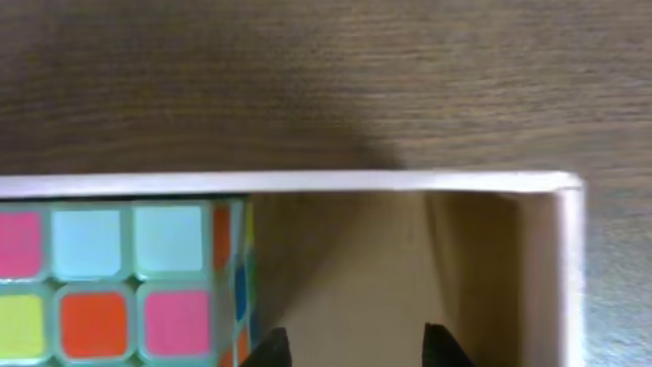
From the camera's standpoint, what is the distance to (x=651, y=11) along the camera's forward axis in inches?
6.27

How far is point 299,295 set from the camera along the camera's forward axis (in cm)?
15.8

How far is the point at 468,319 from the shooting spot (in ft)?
0.52

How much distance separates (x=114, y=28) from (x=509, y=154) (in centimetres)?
15.3

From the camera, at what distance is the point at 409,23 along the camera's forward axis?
160mm

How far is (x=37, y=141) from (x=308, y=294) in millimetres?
114

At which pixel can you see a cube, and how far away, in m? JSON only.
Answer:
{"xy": [96, 303], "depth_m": 0.100}

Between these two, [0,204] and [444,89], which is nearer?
[0,204]

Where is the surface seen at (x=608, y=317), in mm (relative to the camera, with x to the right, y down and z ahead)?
(108, 51, 158)

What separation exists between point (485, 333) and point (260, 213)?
95mm

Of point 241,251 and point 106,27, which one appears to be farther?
point 106,27

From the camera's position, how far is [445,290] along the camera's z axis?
6.22 inches

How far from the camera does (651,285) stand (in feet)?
0.52

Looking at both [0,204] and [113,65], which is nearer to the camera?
[0,204]

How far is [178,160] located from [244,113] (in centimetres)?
3.0

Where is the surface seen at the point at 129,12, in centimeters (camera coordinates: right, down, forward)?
(-7.2, -6.2, 16.1)

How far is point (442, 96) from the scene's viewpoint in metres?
0.16

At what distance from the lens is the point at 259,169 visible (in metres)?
0.16
